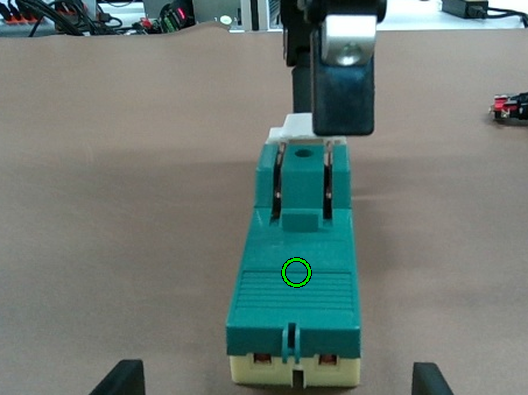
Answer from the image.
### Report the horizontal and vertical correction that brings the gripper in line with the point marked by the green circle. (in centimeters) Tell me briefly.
Approximately 0.7 centimeters to the right and 4.3 centimeters up.

